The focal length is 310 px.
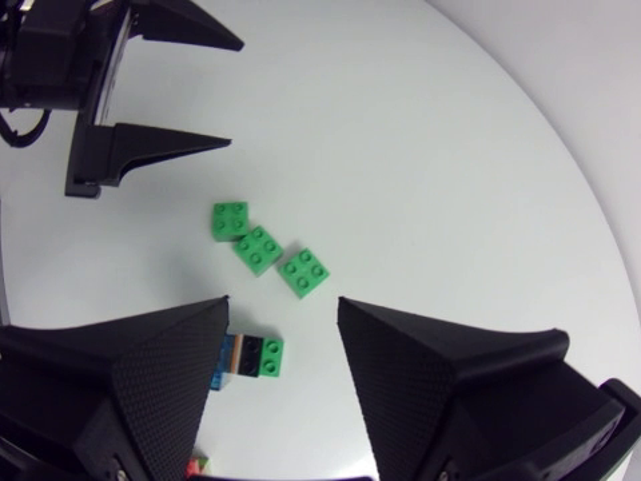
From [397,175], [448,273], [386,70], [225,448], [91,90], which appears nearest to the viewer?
[91,90]

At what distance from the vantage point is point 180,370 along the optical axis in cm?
6.5

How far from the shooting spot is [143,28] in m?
0.146

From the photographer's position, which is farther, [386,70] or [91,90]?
[386,70]

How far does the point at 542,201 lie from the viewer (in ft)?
1.149

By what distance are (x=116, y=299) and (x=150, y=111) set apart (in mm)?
230

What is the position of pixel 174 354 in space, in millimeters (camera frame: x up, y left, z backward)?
(-27, 33, -60)

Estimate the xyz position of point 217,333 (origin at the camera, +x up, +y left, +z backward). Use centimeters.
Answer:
(-3.1, 3.3, -9.2)

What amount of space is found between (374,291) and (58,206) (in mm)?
363

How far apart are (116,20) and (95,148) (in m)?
0.089

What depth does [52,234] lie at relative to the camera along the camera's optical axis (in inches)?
9.58

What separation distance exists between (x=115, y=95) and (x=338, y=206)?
33.7 cm

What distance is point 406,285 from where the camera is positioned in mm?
284

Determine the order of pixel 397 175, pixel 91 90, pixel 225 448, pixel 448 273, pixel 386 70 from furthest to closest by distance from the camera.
1. pixel 386 70
2. pixel 397 175
3. pixel 448 273
4. pixel 225 448
5. pixel 91 90

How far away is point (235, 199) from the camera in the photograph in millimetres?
287

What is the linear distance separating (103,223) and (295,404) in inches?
10.25

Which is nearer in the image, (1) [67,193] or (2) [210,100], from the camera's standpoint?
(1) [67,193]

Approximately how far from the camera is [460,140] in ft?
1.164

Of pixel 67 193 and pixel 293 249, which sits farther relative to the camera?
pixel 293 249

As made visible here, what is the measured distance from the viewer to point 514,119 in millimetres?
396

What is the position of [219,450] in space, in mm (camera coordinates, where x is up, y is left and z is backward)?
(-189, 83, -212)

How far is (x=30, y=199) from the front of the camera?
0.249m
